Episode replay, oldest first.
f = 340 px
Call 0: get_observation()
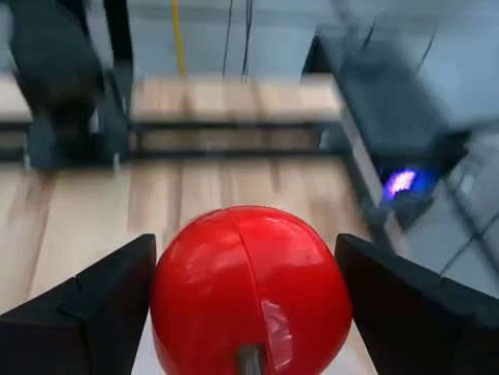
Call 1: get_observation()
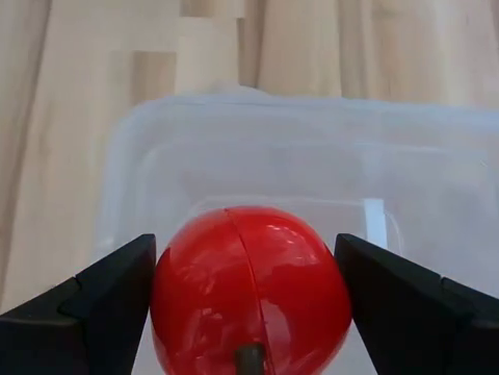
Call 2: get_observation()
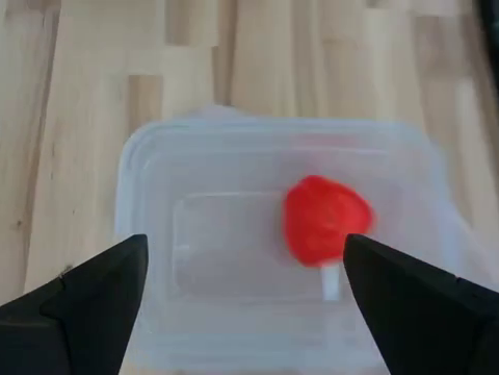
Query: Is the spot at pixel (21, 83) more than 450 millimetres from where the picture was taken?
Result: no
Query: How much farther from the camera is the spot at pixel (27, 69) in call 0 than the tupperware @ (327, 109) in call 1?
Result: 79 millimetres
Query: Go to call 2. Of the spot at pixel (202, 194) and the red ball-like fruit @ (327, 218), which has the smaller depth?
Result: the red ball-like fruit @ (327, 218)
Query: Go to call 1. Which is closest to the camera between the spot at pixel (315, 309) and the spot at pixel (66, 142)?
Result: the spot at pixel (315, 309)
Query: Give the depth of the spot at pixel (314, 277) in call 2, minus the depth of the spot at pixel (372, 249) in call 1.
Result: 156 millimetres
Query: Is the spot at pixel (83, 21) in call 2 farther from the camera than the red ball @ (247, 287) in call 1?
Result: yes
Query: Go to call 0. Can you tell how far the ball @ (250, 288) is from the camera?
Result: 81 millimetres
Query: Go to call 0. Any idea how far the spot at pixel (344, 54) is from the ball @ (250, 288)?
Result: 1013 millimetres
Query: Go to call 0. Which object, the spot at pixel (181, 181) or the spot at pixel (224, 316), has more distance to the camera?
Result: the spot at pixel (181, 181)
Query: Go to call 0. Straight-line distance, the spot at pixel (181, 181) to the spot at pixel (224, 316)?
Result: 362 millimetres
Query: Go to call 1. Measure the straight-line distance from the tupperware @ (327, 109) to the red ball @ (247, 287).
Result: 171 millimetres
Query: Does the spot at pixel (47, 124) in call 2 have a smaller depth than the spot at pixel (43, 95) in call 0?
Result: yes
